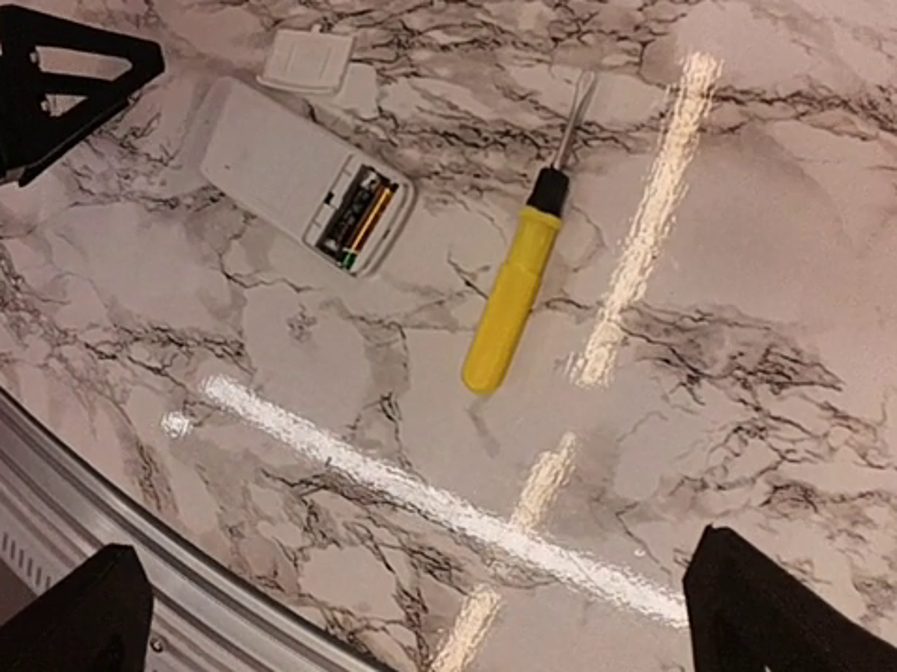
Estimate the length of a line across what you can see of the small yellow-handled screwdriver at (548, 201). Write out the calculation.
Real size ≈ 14.9 cm
Endpoints: (476, 392), (595, 78)
Apparent size = √((595 − 476)² + (392 − 78)²) = 336 px
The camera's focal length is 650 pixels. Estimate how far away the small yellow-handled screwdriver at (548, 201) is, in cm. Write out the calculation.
Depth = focal length × real size ÷ apparent size = 650 × 14.9 ÷ 336 = 28.8 cm
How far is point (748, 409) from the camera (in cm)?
24.0
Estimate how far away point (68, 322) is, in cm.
37.9
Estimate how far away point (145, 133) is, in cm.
36.9
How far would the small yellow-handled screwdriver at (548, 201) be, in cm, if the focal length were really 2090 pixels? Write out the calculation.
Depth = focal length × real size ÷ apparent size = 2090 × 14.9 ÷ 336 = 92.7 cm
